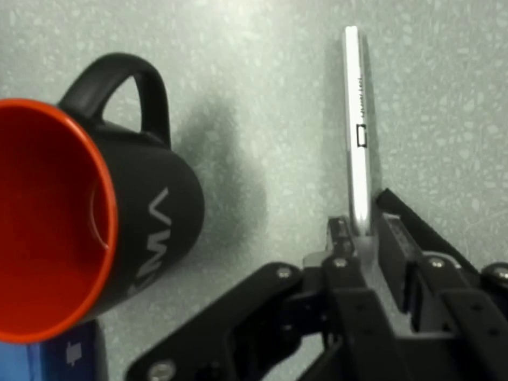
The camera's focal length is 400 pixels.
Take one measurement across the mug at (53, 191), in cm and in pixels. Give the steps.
Actual span ≈ 8.2 cm
Edge pixels: (16, 99), (101, 311)
Apparent span = √((101 - 16)² + (311 - 99)²) = 228 px
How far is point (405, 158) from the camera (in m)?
0.194
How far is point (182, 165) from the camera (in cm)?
20.6
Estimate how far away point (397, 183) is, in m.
0.195
